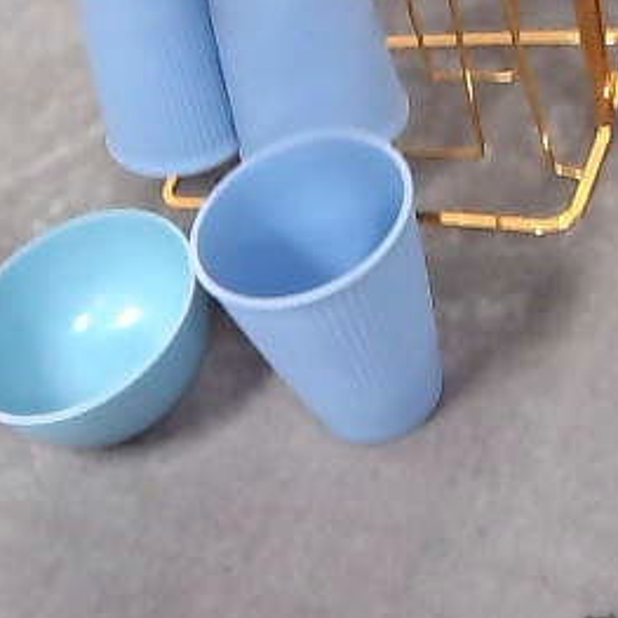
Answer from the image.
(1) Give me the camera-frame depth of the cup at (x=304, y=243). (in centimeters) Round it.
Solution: 42 cm
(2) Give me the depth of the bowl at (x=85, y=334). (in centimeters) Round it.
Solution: 52 cm
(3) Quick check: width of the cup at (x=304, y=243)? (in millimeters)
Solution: 73 mm
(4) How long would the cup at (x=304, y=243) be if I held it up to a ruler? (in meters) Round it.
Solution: 0.12 m
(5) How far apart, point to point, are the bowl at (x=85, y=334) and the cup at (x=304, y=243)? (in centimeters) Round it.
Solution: 14 cm
